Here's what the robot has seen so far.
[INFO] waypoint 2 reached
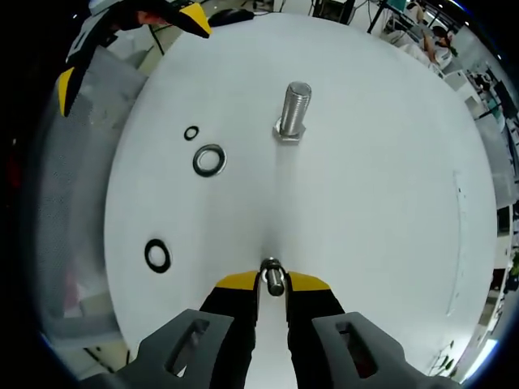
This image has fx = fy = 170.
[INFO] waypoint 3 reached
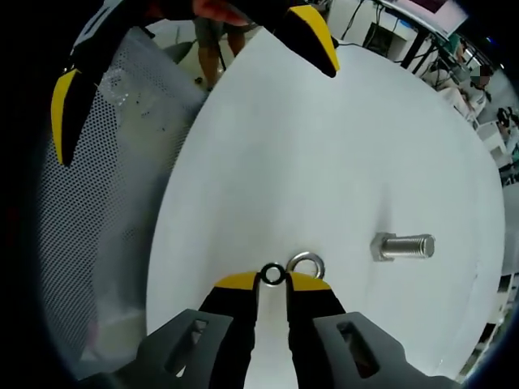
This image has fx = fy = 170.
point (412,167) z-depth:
17 cm
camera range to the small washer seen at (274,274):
13 cm
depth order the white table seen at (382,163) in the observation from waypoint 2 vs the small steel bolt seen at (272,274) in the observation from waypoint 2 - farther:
the white table
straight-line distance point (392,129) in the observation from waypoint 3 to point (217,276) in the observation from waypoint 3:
28 cm
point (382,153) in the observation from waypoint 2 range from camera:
17 cm
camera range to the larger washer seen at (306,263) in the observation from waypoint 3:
14 cm
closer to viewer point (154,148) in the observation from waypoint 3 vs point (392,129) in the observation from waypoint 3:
point (154,148) in the observation from waypoint 3
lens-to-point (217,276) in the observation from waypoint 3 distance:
14 cm
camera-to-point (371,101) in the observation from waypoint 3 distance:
19 cm
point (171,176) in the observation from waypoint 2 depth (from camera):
16 cm
